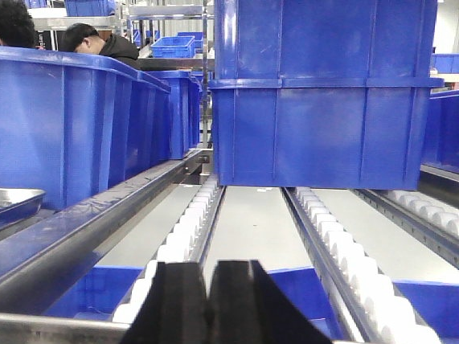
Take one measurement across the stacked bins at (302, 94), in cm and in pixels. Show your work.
Real span ≈ 32.1 cm
Opposite edges: (212, 94), (429, 94)
Apparent span = 429 - 212 = 217 px
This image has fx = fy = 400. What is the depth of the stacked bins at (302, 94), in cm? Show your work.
Distance from the camera = focal length · real span / apparent span = 400 · 32.1 / 217 = 59.2 cm
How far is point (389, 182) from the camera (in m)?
0.625
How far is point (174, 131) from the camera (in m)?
0.925
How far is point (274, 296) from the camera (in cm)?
9.5
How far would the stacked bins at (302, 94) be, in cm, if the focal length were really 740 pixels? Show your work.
Distance from the camera = focal length · real span / apparent span = 740 · 32.1 / 217 = 109.5 cm
